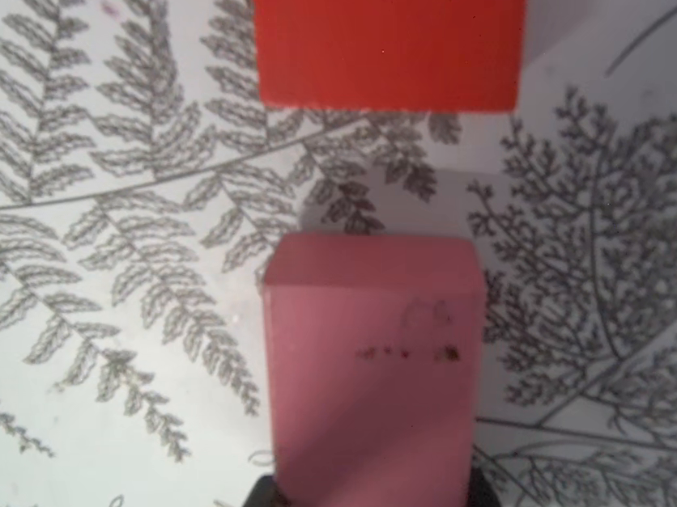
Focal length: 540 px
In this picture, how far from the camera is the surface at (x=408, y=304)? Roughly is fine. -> Approximately 0.07 m.
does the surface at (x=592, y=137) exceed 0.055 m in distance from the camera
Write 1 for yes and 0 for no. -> 1
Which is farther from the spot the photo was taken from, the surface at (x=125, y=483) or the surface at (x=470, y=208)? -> The surface at (x=125, y=483).
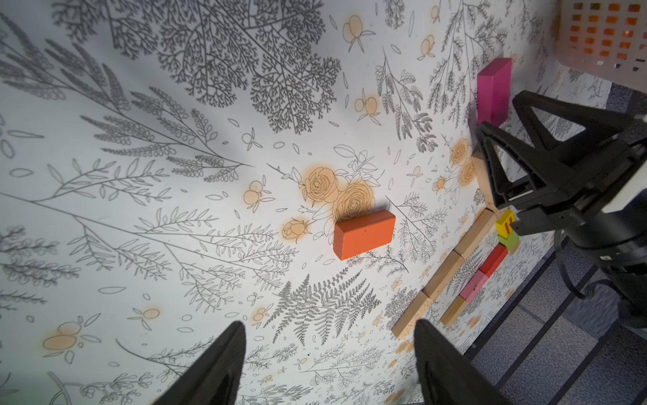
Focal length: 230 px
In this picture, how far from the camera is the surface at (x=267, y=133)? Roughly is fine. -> Approximately 0.14 m.
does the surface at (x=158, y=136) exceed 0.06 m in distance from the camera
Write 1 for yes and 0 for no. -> 1
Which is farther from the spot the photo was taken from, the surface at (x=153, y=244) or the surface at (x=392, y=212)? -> The surface at (x=392, y=212).
